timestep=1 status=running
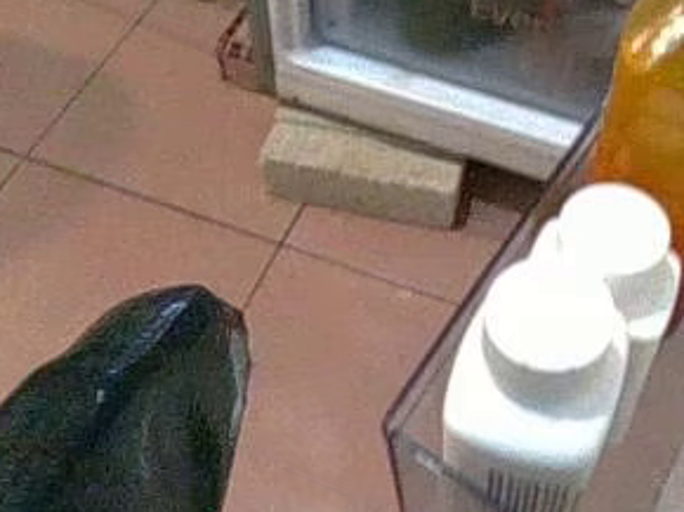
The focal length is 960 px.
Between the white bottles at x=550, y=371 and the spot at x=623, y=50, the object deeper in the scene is the spot at x=623, y=50.
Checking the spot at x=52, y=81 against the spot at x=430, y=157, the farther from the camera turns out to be the spot at x=52, y=81.
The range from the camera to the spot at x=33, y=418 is 7.4 centimetres.
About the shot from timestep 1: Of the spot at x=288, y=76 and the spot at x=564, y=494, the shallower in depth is the spot at x=564, y=494.
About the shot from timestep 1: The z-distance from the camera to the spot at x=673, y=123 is 28.6 centimetres.
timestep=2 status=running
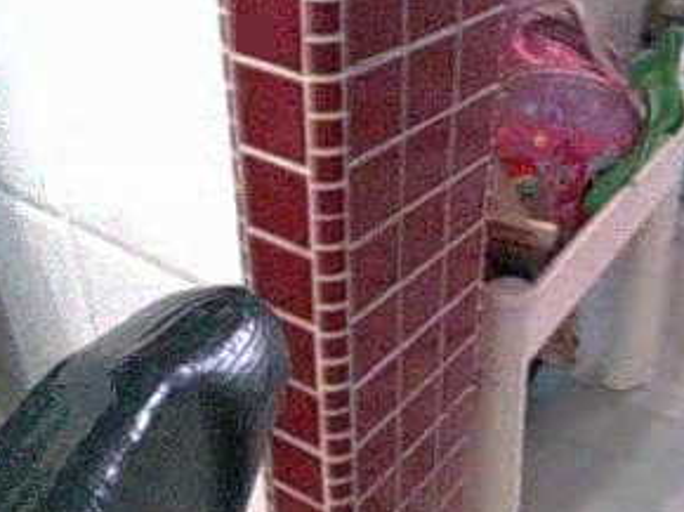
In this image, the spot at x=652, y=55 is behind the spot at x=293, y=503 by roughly 34.4 centimetres.
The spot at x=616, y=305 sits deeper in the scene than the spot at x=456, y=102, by 54.0 centimetres.
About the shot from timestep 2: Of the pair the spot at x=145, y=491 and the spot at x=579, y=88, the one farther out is the spot at x=579, y=88.
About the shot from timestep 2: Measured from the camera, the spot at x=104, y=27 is 52.9 centimetres away.
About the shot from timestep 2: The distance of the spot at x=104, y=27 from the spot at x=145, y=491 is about 48.9 centimetres.
